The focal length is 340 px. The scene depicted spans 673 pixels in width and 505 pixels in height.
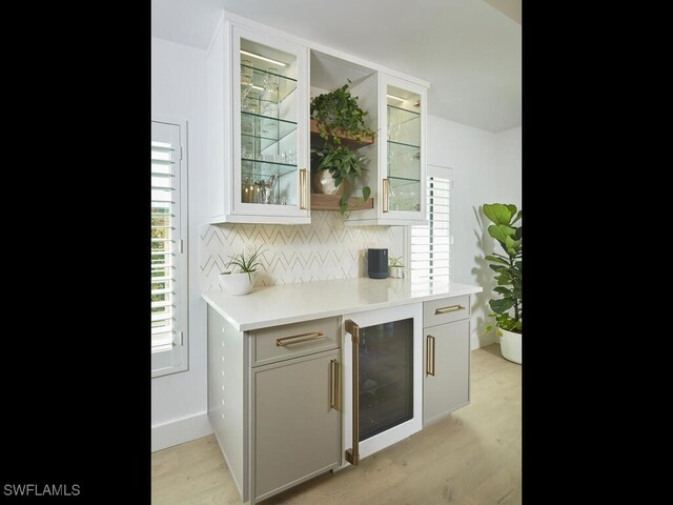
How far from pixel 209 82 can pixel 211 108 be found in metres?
0.16

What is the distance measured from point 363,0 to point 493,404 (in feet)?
8.57

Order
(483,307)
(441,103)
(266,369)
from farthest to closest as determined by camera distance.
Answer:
(483,307), (441,103), (266,369)

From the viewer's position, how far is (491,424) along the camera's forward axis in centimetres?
219

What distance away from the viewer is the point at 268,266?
7.20 ft

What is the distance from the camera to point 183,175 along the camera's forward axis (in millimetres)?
1940

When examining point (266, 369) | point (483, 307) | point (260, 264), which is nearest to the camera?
point (266, 369)

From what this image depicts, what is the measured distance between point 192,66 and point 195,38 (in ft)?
0.48

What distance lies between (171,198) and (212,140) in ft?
1.29

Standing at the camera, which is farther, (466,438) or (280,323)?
(466,438)

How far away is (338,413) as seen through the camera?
161 centimetres

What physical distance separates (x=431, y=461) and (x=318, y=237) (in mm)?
1488

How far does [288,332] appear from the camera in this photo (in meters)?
1.48

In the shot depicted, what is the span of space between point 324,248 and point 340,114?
89 centimetres

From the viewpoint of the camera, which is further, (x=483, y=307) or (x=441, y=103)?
(x=483, y=307)

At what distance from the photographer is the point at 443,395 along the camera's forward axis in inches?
81.8

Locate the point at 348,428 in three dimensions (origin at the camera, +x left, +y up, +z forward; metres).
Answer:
(-0.06, -0.85, 1.65)

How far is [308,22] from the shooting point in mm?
1745

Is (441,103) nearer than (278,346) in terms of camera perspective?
No

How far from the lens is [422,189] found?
8.06 feet

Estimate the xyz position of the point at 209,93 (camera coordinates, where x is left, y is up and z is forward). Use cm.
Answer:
(72, 90, 195)

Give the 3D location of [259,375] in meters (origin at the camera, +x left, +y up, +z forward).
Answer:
(0.32, -0.50, 1.41)

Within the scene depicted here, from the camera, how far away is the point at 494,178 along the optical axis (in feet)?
12.4
